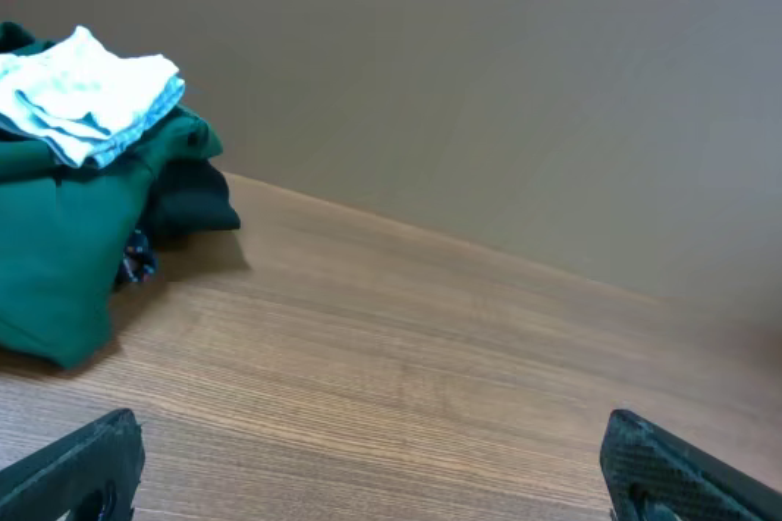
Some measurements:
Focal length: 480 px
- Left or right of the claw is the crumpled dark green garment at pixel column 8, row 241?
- For the crumpled dark green garment at pixel column 8, row 241, it's left.
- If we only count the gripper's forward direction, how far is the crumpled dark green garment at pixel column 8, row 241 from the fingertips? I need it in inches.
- Looks like 7.2 in.
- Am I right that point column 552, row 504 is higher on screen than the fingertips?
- No.
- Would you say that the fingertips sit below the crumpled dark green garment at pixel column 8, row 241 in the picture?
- Yes.
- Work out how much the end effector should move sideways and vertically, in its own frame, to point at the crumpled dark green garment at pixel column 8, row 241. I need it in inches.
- To line the gripper up with the crumpled dark green garment at pixel column 8, row 241 in its own frame, it should move 8.5 in left and 1.5 in down.
